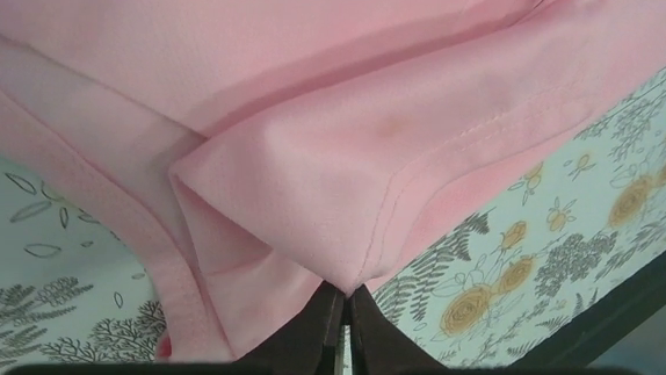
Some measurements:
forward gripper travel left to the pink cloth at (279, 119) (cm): 3.0
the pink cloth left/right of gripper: left
